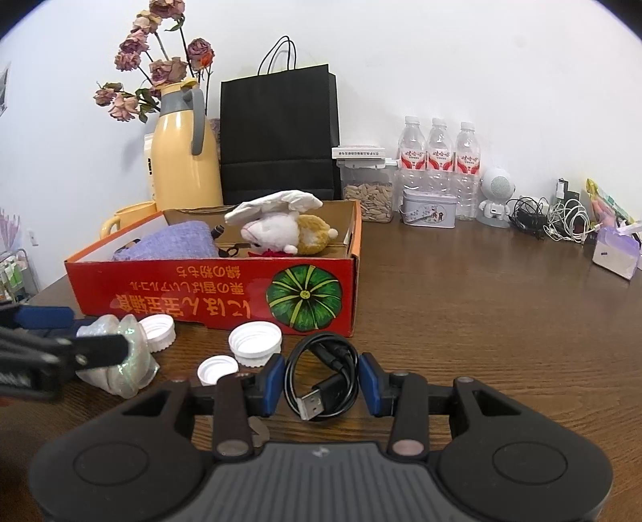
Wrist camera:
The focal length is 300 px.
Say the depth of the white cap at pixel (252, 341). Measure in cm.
21.7 cm
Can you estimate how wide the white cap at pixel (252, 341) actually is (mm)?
40 mm
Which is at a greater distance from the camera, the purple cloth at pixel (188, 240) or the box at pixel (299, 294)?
The purple cloth
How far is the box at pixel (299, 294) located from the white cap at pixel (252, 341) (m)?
0.050 m
